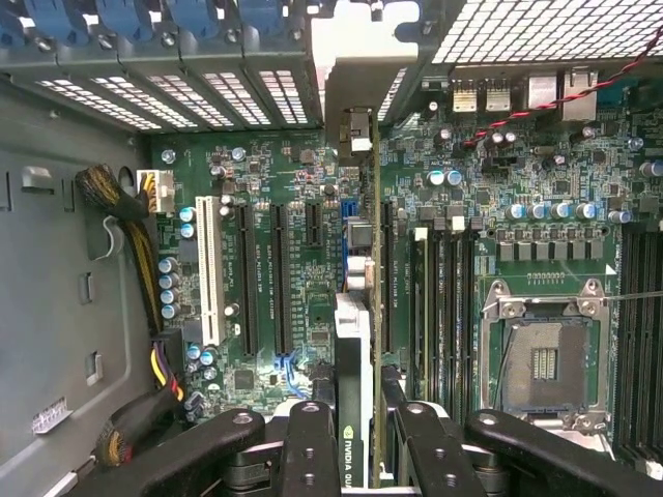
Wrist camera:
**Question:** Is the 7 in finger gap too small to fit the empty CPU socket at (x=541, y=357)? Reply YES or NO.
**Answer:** NO

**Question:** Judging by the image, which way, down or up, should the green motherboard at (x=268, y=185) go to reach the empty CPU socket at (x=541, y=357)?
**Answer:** Down

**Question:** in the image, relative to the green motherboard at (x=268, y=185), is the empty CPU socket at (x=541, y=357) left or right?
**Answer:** Right

